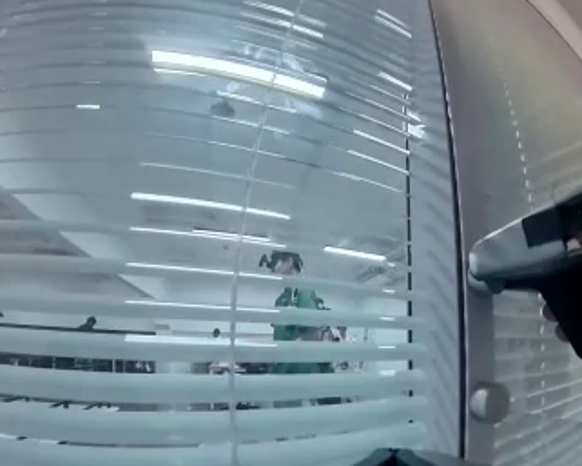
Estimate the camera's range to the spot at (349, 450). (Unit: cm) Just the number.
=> 12.7
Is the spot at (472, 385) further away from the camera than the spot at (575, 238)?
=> yes
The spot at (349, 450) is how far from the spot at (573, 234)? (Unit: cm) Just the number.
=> 17.1
